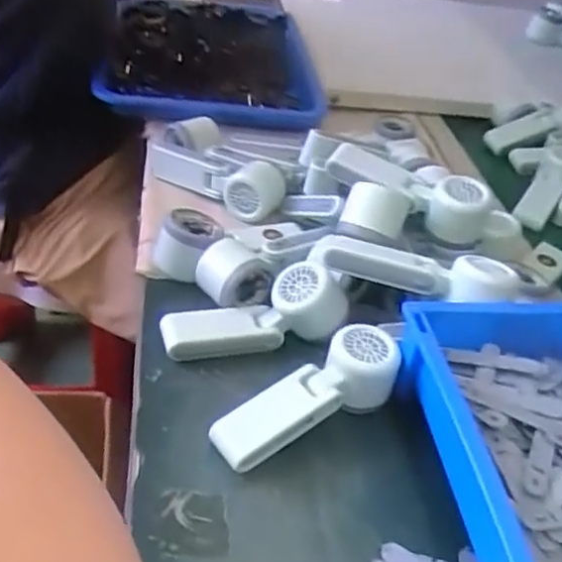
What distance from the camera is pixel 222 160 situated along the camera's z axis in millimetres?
742

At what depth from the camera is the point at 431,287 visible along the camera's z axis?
0.563m

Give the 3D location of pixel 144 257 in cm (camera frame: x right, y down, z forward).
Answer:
(-13.9, -2.4, 65.7)

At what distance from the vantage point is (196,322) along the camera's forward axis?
22.42 inches

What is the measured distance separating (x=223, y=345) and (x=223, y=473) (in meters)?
0.123

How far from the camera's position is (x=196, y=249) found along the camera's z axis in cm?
60.7

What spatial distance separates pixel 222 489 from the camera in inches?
18.27

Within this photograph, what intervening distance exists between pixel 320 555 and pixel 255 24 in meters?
0.973

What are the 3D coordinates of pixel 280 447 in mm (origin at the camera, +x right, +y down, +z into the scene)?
(-1, 126, 490)

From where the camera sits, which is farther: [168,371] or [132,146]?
[132,146]

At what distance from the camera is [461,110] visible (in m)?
1.028

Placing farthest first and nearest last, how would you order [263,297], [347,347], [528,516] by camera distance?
[263,297] → [347,347] → [528,516]

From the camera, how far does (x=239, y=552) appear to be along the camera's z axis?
431 millimetres

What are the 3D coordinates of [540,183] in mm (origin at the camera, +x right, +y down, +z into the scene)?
(337, -126, 846)

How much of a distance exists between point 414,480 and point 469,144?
2.297ft

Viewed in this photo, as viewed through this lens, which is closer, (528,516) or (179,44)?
(528,516)

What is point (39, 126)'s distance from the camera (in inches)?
36.86

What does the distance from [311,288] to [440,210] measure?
0.169 m

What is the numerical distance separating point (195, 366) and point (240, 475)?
0.117 metres

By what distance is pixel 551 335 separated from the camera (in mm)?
558

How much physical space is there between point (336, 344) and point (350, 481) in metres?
0.110

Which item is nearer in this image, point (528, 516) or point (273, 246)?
point (528, 516)

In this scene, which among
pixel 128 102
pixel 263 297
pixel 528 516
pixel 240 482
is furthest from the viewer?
pixel 128 102
